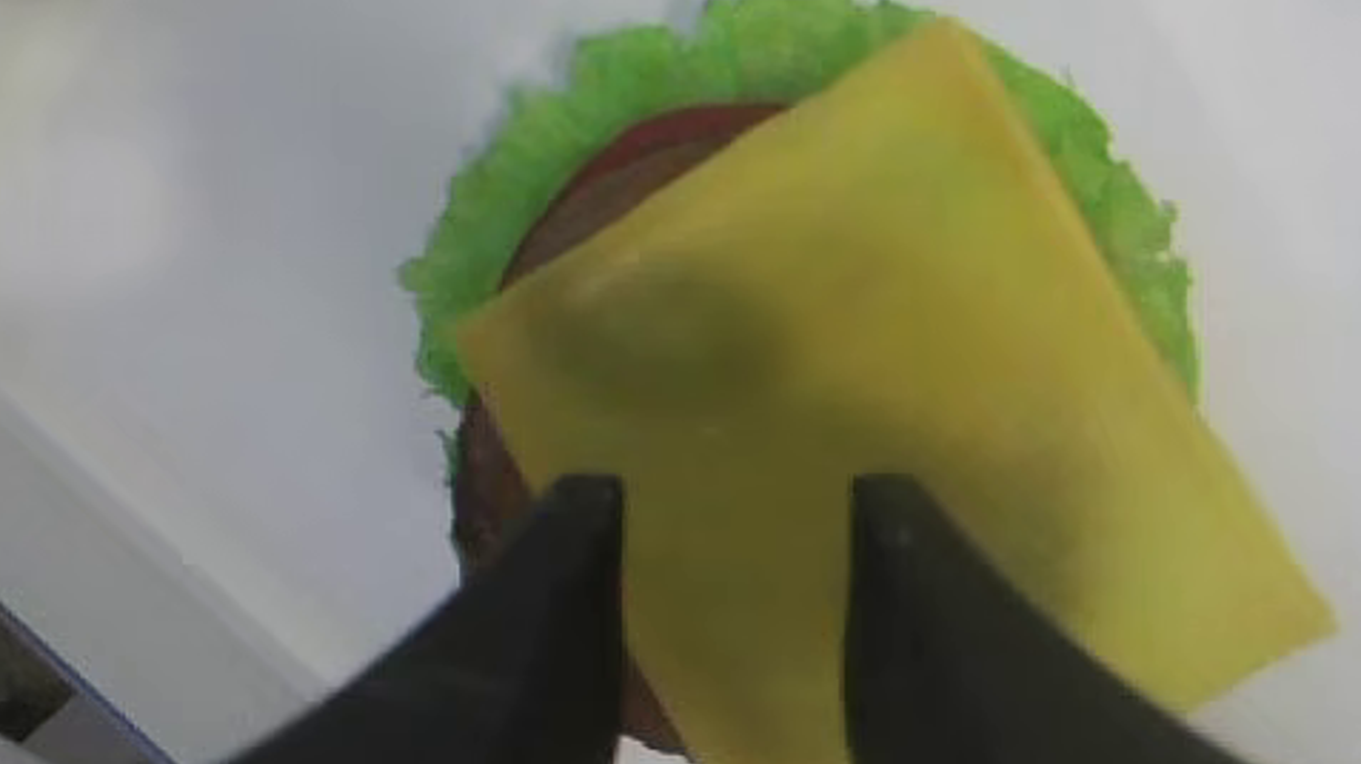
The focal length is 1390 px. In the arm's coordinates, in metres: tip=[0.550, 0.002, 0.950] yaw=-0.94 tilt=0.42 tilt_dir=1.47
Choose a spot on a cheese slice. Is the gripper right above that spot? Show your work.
Cheese slice: at (874, 286)
Where the gripper would land: (942, 435)
Gap right in the image: about -0.001 m
Gap up in the image: about 0.028 m
Image right, in the arm's axes = (cos(yaw), sin(yaw)) = (cos(-0.94), sin(-0.94)) = (0.590, -0.808)
Image up, in the arm's axes = (-sin(yaw), cos(yaw)) = (0.808, 0.590)
Move = gap right * image right + gap up * image up = -0.001 * (0.590, -0.808) + 0.028 * (0.808, 0.590) = (0.022, 0.017) m
Target = tip + move = (0.550, 0.002) + (0.022, 0.017) = (0.572, 0.019) m
Distance to move = sqrt(0.022^2 + 0.017^2) = 0.028 m
Lined up (within 0.02 m)? 0.028 >= 0.02, so no
